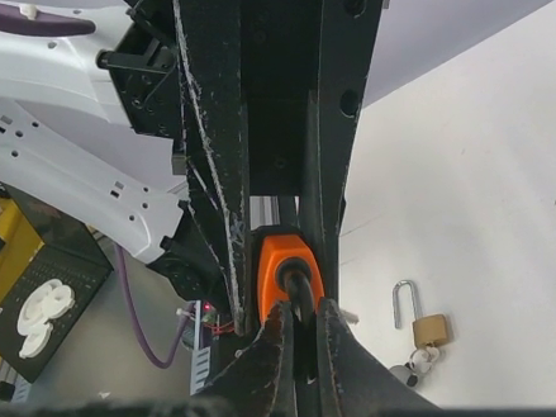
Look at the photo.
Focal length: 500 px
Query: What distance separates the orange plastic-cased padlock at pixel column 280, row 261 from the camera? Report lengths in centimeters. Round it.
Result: About 16 centimetres
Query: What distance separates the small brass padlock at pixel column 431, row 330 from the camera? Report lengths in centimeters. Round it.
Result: About 42 centimetres
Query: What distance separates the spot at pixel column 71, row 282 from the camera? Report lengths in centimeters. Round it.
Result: About 85 centimetres
